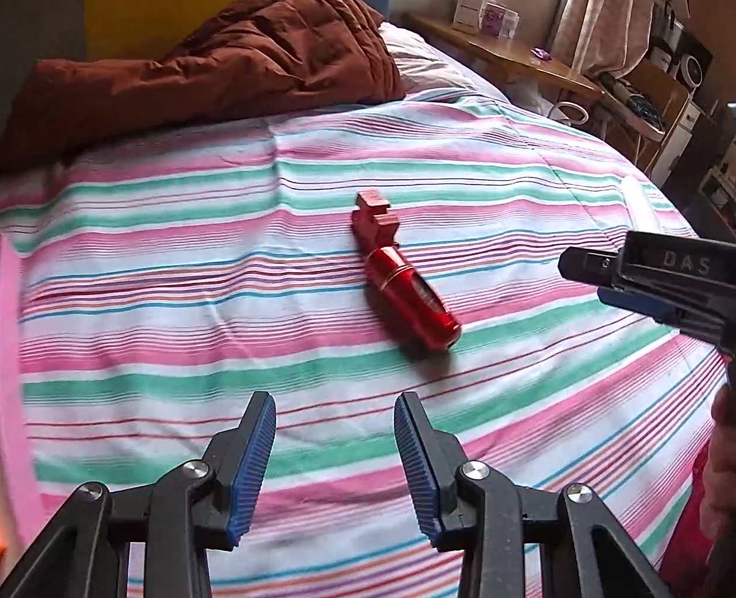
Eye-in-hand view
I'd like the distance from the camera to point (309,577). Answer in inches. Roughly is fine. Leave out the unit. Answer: 5
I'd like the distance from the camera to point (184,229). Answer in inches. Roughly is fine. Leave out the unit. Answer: 9
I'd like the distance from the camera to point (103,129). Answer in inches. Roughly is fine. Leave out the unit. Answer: 10
